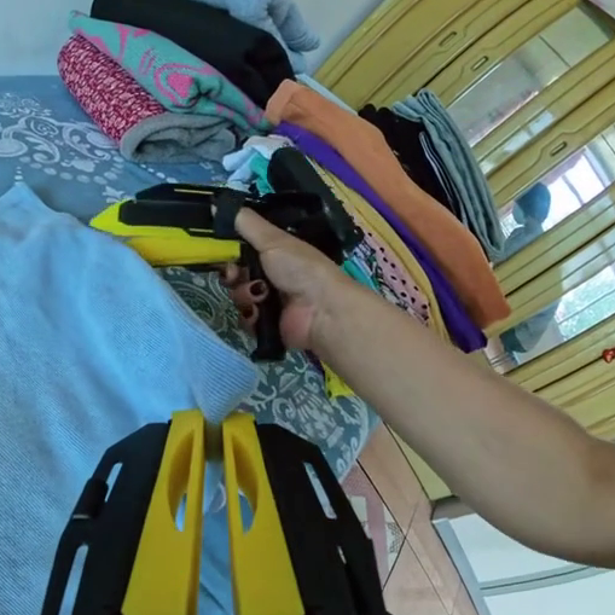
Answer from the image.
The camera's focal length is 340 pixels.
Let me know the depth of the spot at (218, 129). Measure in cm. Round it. 84 cm.
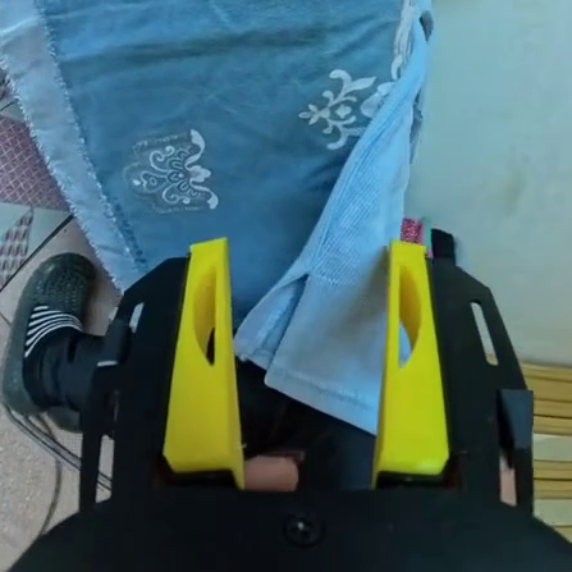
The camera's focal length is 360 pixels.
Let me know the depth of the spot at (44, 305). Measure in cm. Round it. 69 cm.
